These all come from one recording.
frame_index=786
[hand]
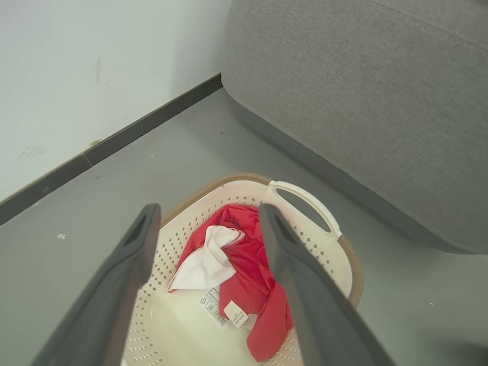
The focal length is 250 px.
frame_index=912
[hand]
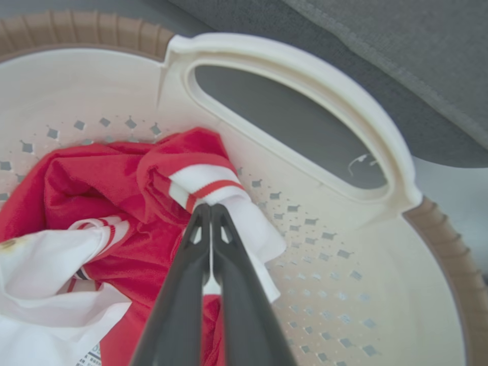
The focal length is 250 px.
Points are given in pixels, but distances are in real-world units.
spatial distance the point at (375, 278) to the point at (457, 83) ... 151 mm
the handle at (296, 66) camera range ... 83 mm
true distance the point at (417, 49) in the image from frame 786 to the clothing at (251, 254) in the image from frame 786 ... 332 mm
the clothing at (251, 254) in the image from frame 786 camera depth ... 392 mm
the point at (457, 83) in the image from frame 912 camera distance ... 179 mm
